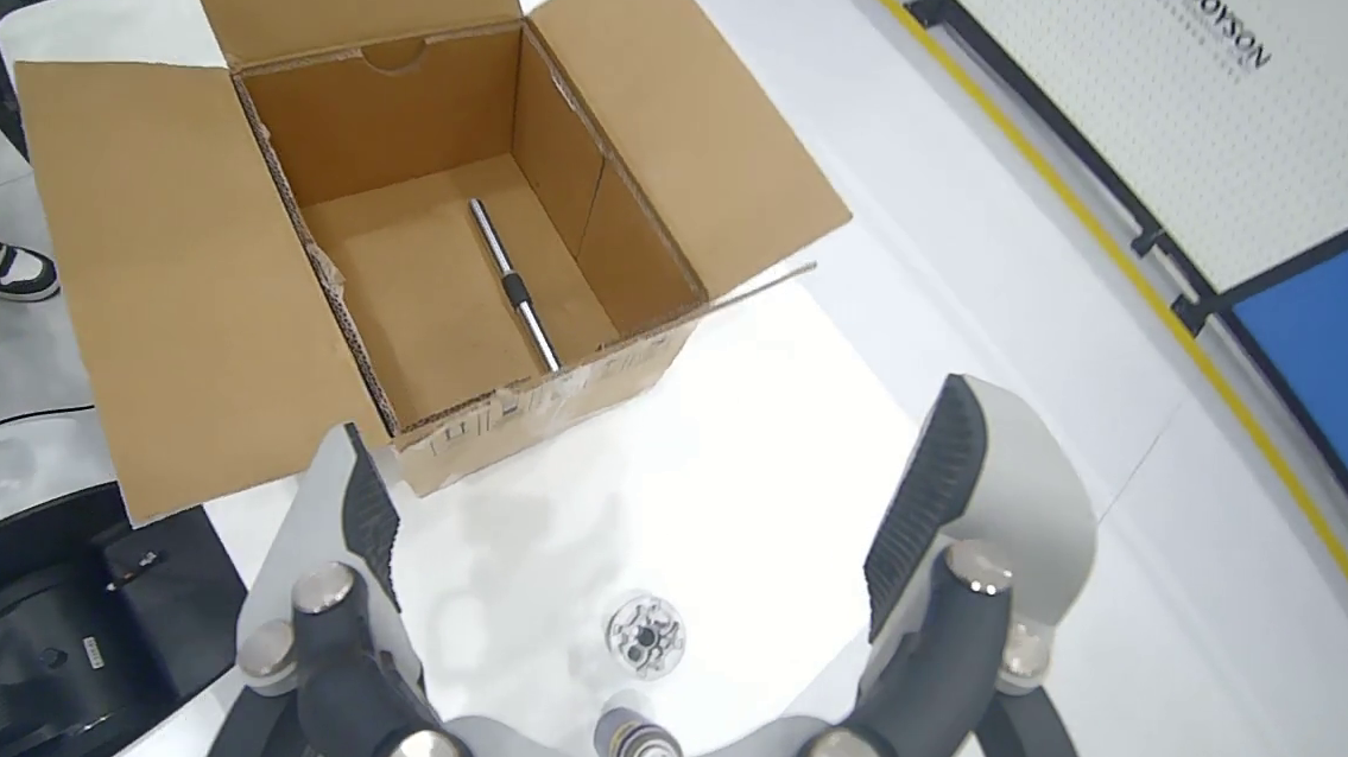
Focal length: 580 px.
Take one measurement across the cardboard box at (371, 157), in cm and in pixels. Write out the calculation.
Real span ≈ 45.3 cm
Opposite edges: (54, 250), (732, 53)
Apparent span = √((732 - 54)² + (250 - 53)²) = 706 px
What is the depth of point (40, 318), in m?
0.913
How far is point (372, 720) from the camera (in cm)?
6.4
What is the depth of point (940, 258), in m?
1.616
